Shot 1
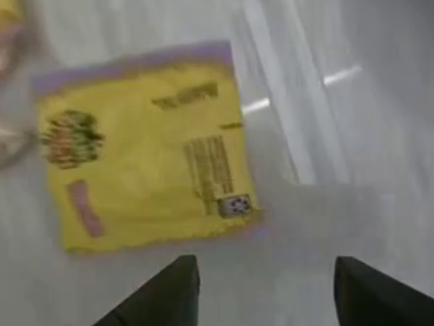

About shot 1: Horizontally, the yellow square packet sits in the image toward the left.
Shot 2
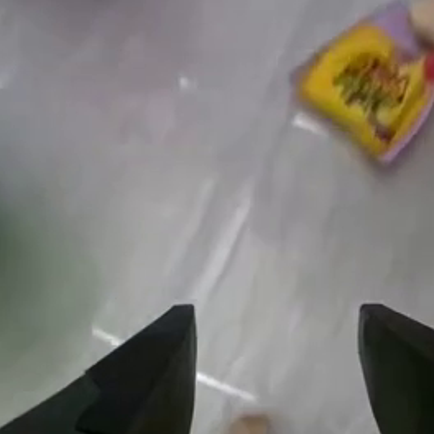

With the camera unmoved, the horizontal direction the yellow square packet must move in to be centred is left.
